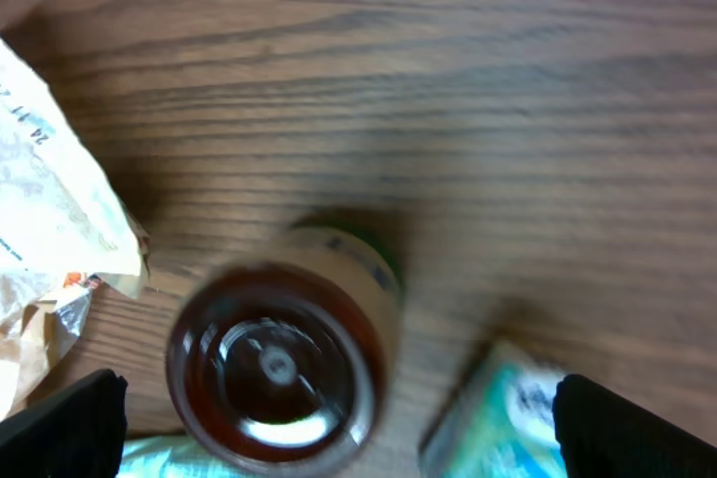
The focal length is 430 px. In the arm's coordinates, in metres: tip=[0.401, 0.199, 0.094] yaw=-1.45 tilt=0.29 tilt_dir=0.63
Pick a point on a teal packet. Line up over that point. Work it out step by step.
Teal packet: at (493, 440)
Where the gripper would land: (356, 365)
Error right in the image ≈ 0.046 m
Error up in the image ≈ -0.055 m
Image right, in the arm's axes = (cos(yaw), sin(yaw)) = (cos(-1.45), sin(-1.45)) = (0.121, -0.993)
Image up, in the arm's axes = (-sin(yaw), cos(yaw)) = (0.993, 0.121)
Move = error right × image right + error up × image up = 0.046 × (0.121, -0.993) + (-0.055) × (0.993, 0.121) = (-0.049, -0.052) m
Goal = tip + move = (0.401, 0.199) + (-0.049, -0.052) = (0.352, 0.147) m
Length of the move = √((-0.049)² + (-0.052)²) = 0.071 m
Already lined up (within 0.02 m)? 0.071 ≥ 0.02, so no
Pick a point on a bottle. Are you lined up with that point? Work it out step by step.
Bottle: at (283, 343)
Where the gripper would land: (356, 365)
Error right in the image ≈ -0.020 m
Error up in the image ≈ 0.004 m
Image right, in the arm's axes = (cos(yaw), sin(yaw)) = (cos(-1.45), sin(-1.45)) = (0.121, -0.993)
Image up, in the arm's axes = (-sin(yaw), cos(yaw)) = (0.993, 0.121)
Move = error right × image right + error up × image up = -0.020 × (0.121, -0.993) + 0.004 × (0.993, 0.121) = (0.002, 0.020) m
Goal = tip + move = (0.401, 0.199) + (0.002, 0.020) = (0.403, 0.219) m
Length of the move = √(0.002² + 0.020²) = 0.02010 m
Lined up (within 0.02 m)? 0.02010 ≥ 0.02, so no
